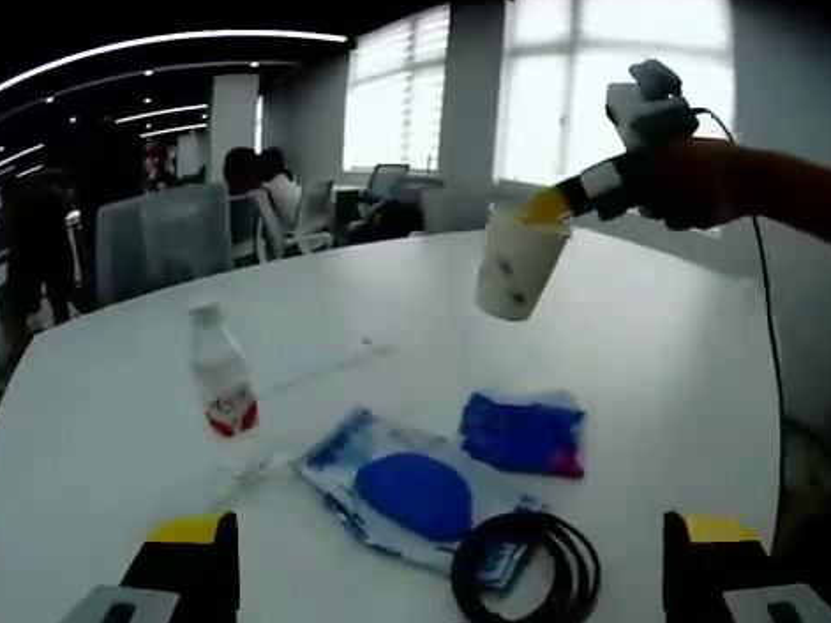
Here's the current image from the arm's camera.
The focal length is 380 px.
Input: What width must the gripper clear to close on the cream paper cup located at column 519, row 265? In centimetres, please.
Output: 6 centimetres
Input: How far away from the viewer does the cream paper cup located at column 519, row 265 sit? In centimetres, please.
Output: 28 centimetres
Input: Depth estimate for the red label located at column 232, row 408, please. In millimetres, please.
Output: 256 millimetres
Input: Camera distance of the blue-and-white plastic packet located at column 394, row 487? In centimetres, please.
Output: 30 centimetres
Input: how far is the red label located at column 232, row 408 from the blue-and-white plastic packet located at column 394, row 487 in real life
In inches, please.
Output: 6 inches
